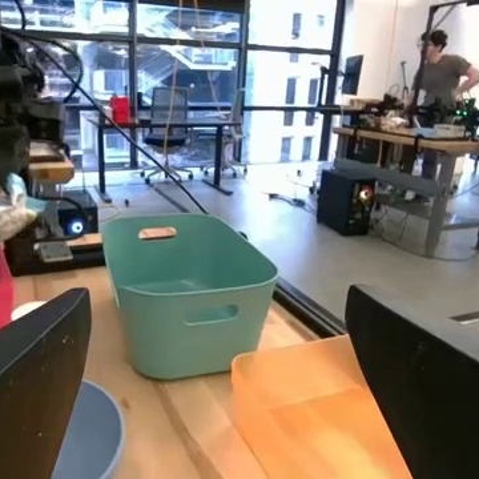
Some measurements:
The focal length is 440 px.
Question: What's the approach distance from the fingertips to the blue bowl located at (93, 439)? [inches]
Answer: 7.1 in

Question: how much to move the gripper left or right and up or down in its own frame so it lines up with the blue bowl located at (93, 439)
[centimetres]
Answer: left 8.9 cm, down 22.8 cm

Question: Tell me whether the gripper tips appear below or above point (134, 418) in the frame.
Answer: above

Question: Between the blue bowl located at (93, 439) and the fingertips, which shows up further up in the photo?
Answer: the fingertips

